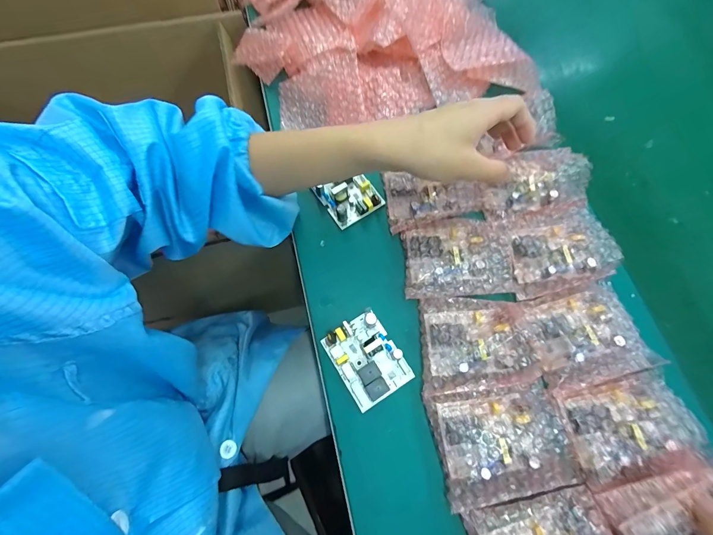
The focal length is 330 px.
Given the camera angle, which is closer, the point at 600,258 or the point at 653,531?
the point at 653,531

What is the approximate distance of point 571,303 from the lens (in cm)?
33.6

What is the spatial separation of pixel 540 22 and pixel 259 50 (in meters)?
0.896

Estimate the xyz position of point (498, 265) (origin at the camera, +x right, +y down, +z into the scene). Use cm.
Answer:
(14.5, -0.2, 34.2)

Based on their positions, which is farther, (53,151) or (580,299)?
(580,299)

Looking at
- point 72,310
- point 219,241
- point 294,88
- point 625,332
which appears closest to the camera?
point 72,310

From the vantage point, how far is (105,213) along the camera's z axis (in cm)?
25.5

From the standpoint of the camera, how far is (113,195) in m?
0.250

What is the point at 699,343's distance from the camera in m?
0.366

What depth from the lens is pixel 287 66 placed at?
456 millimetres

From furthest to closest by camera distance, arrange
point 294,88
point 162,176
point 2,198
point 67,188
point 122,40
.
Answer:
point 122,40
point 294,88
point 162,176
point 67,188
point 2,198

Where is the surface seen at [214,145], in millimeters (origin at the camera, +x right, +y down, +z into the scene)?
(-112, -96, 266)

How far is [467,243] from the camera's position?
0.351 meters

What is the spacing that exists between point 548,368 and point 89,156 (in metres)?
0.428

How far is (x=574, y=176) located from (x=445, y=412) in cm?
28.0

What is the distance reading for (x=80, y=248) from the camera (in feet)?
0.744

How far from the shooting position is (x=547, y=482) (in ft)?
0.931

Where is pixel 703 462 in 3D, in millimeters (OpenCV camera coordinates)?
(277, 156, 267)

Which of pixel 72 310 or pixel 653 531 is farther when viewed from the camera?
pixel 653 531

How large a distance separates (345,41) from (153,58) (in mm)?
360

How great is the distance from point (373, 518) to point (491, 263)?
26.6cm

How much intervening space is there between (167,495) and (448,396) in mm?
266
